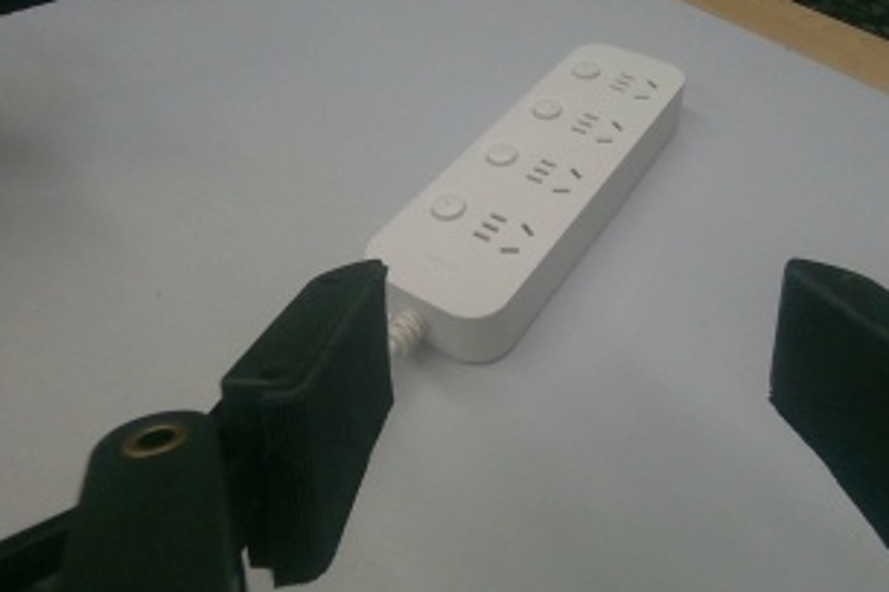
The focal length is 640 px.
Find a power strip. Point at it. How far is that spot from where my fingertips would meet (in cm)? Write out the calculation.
Where the fingertips would meet: pixel (562, 299), depth ~ 11.2 cm
Power strip: pixel (479, 249), depth ~ 26.1 cm
Ahead = object depth - fingertip depth = 26.1 - 11.2 = 14.9 cm
Right of the fingertips ~ -2.2 cm
Down from the fingertips ~ -1.2 cm
Total distance = sqrt(ahead**2 + right**2 + down**2) = sqrt(14.9**2 + (-2.2)**2 + (-1.2)**2) = 15.1 cm
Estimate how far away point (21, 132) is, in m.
0.367
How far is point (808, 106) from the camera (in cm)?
38.1
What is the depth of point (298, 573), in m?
0.071
